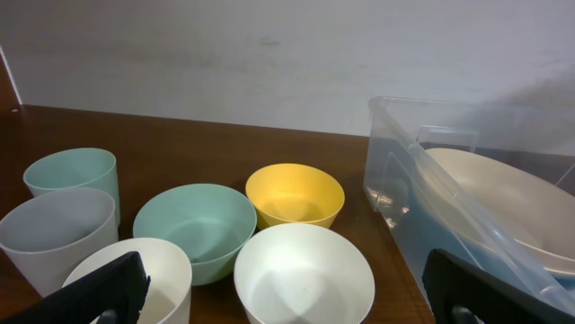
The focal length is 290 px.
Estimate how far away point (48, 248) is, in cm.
24.9
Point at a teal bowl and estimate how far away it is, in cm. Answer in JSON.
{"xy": [200, 216], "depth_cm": 34.8}
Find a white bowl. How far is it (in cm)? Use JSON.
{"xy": [302, 271], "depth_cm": 29.5}
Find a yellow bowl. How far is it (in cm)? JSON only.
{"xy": [294, 193], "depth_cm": 40.9}
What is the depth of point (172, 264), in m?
0.209
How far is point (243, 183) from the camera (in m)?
0.438
